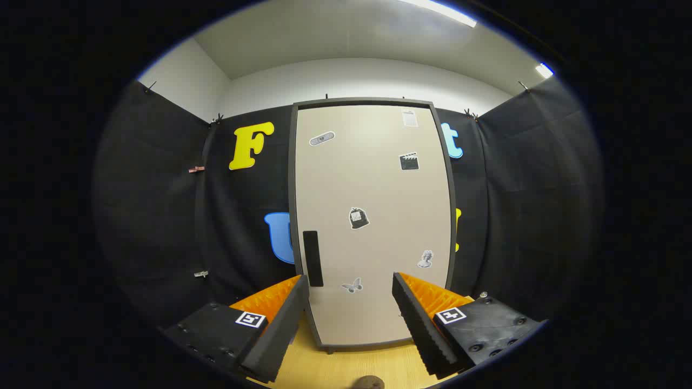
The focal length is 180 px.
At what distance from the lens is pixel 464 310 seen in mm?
63

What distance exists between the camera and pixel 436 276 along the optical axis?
34.6 centimetres

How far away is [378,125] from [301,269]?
15.63 inches

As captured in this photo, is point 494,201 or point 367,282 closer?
point 367,282

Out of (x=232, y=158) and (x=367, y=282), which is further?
(x=232, y=158)

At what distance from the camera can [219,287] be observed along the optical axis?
2.202ft

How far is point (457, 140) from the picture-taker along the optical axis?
91.3 cm

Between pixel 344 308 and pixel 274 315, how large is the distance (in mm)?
338

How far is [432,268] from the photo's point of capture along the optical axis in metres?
0.347

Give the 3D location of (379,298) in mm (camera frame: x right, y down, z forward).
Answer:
(66, 254, 344)

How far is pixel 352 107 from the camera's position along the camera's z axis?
0.363 m

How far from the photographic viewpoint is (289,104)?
871 millimetres

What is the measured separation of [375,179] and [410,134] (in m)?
0.150

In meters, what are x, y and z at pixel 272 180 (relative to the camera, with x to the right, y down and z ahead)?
(-0.381, -0.120, 0.802)

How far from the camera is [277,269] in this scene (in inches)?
30.80

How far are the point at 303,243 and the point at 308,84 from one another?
1.131 meters

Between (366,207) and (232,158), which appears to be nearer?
(366,207)

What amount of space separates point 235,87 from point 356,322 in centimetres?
170.1

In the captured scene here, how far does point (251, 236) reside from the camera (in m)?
0.778

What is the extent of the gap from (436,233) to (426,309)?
0.303 meters

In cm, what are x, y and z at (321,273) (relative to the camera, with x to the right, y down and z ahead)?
(-6.2, 17.4, 34.2)
